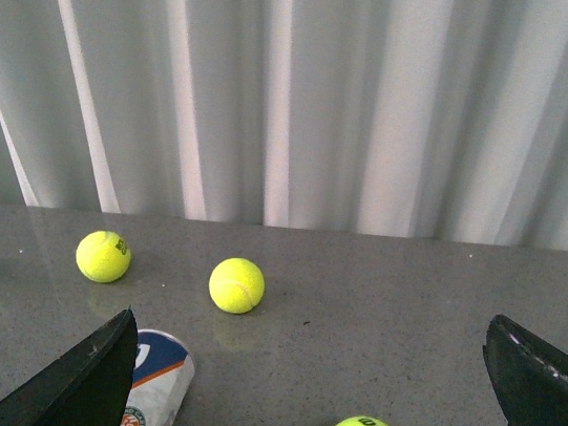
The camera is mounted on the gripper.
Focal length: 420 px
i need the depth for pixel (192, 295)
about 0.539 m

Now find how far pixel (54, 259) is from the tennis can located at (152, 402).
about 0.366 m

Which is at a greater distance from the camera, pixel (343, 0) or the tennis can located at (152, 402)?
pixel (343, 0)

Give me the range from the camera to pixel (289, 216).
about 0.703 m

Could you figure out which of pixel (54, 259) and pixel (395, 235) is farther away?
pixel (395, 235)

